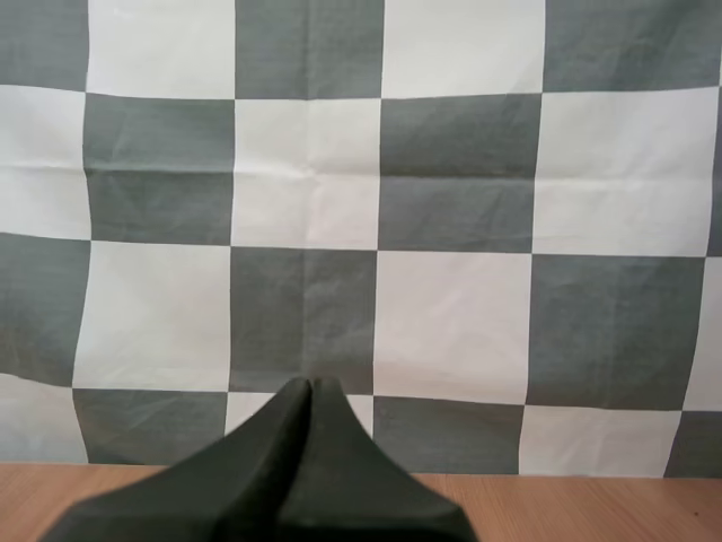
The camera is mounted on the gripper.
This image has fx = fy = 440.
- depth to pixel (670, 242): 429 mm
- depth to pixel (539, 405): 452 mm
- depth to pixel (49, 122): 459 mm
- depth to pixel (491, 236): 448 mm
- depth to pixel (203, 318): 469 mm
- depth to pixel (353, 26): 447 mm
